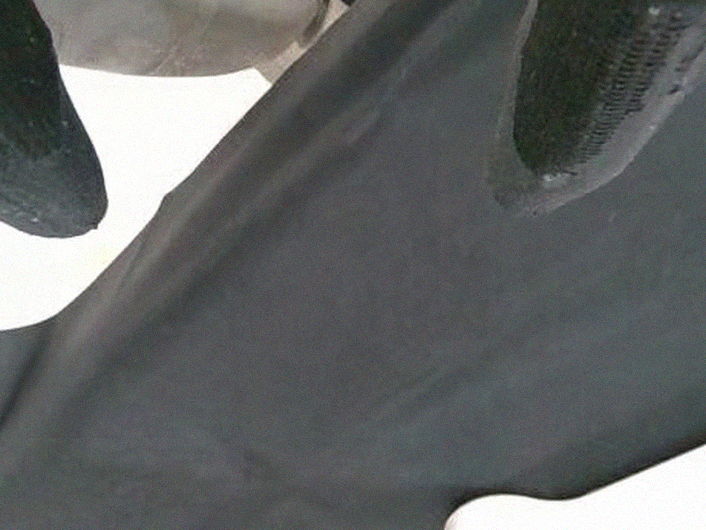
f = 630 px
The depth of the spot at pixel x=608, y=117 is 6.9 centimeters.
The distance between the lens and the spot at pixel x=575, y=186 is 8.7 centimeters.
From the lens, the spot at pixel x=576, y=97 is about 7.2 centimeters away.
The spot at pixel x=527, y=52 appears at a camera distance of 8.4 centimeters.
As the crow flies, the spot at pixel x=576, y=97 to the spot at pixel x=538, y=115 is 0.9 centimeters.
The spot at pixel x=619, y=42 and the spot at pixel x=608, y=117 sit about 0.8 centimeters from each other.
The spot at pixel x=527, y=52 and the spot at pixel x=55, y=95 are 6.5 centimeters apart.
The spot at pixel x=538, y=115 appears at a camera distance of 8.1 centimeters.
